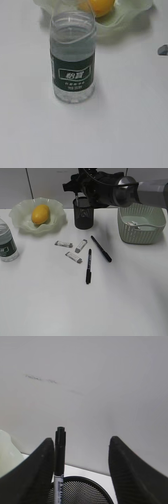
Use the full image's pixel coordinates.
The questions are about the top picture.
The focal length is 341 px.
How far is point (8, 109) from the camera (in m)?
0.48
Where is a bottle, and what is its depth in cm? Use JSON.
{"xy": [73, 49], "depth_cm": 41.3}
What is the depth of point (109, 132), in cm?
44.2
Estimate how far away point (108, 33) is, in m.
0.57
